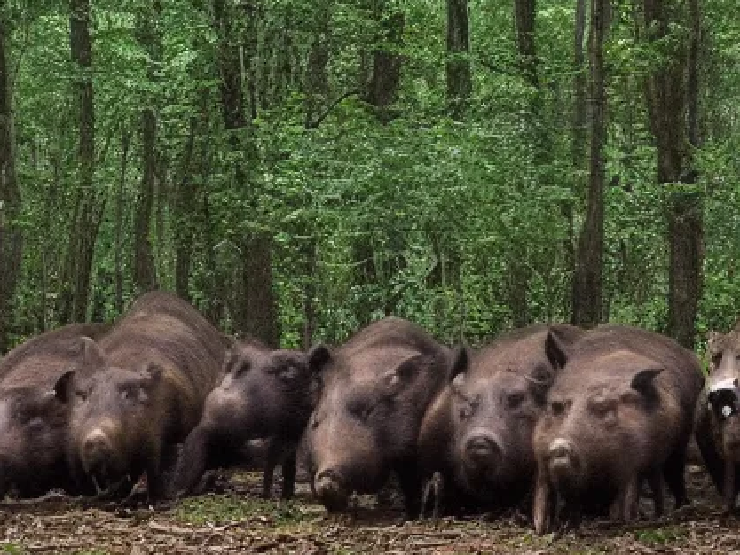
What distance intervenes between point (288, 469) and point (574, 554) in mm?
3248

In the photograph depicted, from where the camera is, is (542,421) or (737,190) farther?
(737,190)

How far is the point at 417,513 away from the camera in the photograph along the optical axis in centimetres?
1116

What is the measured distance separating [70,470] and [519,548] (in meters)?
3.48

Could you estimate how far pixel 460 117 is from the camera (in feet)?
59.7

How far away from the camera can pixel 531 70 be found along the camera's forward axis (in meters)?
19.8

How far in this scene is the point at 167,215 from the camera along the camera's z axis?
75.1ft

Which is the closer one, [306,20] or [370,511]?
[370,511]

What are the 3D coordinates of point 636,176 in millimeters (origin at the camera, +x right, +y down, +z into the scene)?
(2773, -1053, 19425)

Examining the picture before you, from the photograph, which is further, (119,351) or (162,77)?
(162,77)

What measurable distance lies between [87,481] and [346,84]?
961cm

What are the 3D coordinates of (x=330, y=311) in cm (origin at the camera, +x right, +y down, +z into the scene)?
(-37, 32, 1737)

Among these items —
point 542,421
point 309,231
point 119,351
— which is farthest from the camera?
point 309,231

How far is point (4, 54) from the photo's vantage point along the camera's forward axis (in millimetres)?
18120

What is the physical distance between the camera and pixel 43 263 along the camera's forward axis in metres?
19.0

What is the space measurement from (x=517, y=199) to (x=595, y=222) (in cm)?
94

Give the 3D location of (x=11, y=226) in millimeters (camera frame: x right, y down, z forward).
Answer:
(-3599, -517, 18488)

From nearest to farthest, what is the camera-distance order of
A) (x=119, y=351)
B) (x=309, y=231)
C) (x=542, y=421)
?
(x=542, y=421)
(x=119, y=351)
(x=309, y=231)

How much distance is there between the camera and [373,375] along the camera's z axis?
36.8ft

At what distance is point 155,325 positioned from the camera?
13063 millimetres

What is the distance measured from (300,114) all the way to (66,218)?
6197mm

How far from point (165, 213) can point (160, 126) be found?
4054 mm

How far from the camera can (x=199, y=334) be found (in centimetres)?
1350
